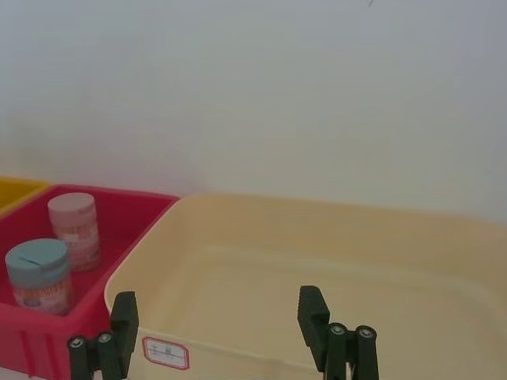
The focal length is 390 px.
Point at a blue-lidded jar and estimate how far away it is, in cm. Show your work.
Location: (37, 263)
Edge pixels: (11, 282), (69, 274)
Size in pixels = sqrt((69 - 11)^2 + (282 - 274)^2) = 59 px
True size ≈ 4.5 cm
Distance = focal length * true size / size in pixels = 390 * 4.5 / 59 = 29.7 cm
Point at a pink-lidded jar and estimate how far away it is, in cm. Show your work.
Location: (73, 211)
Edge pixels: (70, 193), (78, 270)
Size in pixels = sqrt((78 - 70)^2 + (270 - 193)^2) = 77 px
True size ≈ 8.7 cm
Distance = focal length * true size / size in pixels = 390 * 8.7 / 77 = 44.1 cm
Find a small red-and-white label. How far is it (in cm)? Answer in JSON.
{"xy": [175, 351], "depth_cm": 22.7}
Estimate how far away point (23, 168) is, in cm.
52.8
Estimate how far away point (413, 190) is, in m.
0.410
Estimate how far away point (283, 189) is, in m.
0.450
